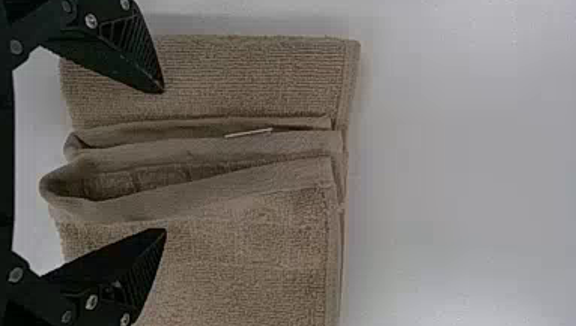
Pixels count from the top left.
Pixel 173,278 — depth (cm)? 21.5 cm
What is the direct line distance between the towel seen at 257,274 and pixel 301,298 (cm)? 3.2 cm
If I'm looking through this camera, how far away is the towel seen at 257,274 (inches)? 8.4 in
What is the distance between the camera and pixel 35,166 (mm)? 234 mm
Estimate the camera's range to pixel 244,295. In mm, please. 217 mm
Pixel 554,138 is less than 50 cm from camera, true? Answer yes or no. yes
